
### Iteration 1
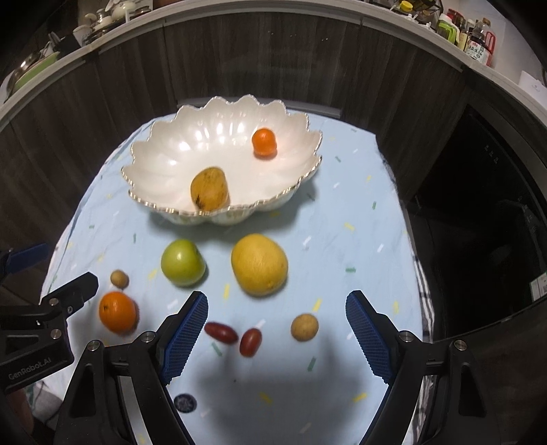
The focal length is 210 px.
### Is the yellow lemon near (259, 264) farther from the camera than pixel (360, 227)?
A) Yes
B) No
B

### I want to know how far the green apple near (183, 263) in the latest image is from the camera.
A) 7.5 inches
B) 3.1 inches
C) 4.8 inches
A


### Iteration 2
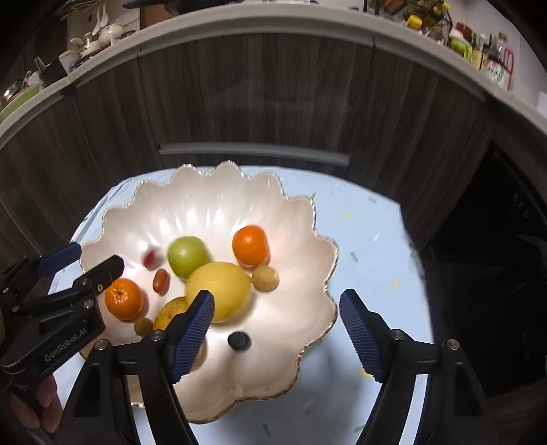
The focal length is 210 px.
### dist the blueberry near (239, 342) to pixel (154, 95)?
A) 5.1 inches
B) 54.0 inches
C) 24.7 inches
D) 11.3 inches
C

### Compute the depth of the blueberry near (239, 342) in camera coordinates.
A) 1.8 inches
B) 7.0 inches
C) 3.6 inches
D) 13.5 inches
B

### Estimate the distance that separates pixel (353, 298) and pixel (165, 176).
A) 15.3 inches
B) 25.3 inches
A

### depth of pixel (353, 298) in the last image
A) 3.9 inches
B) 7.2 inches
A

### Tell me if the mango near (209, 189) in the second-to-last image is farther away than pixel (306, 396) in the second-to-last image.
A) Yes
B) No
A

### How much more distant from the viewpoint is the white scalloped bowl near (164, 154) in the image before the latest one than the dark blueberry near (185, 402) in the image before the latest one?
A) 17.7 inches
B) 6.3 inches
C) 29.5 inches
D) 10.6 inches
B

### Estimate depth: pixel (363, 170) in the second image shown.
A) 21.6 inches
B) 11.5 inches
A

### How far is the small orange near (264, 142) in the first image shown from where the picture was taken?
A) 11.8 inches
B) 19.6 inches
A

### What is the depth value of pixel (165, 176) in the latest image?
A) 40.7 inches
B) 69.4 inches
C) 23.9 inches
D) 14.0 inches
D

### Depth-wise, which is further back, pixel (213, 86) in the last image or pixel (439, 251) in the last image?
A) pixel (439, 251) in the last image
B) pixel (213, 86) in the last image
A

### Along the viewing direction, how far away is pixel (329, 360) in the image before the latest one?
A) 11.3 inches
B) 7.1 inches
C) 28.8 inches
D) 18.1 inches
B

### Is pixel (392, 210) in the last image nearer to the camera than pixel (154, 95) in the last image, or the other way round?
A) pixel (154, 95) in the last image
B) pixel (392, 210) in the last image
B

